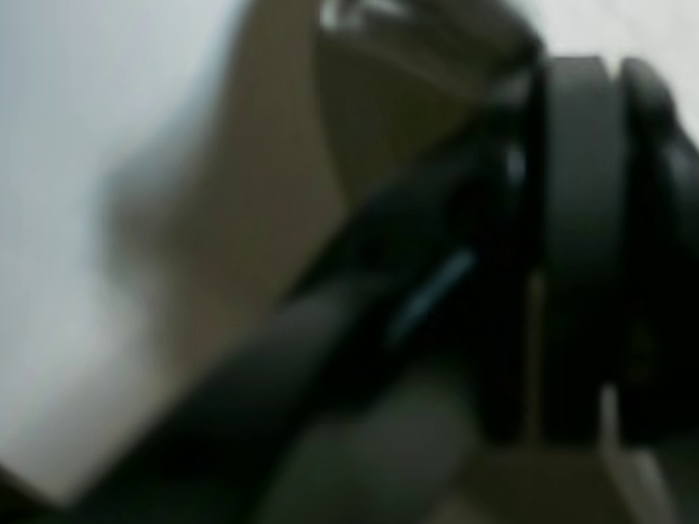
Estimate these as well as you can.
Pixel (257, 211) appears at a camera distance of 16.9 centimeters.
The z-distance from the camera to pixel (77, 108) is 16.5 centimeters.
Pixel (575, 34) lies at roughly 17.5 centimeters from the camera.
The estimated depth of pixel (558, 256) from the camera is 9.5 centimeters.
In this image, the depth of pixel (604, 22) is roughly 17.7 centimeters.
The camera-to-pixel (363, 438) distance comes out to 7.8 centimeters.
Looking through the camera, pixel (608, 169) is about 9.6 centimeters away.
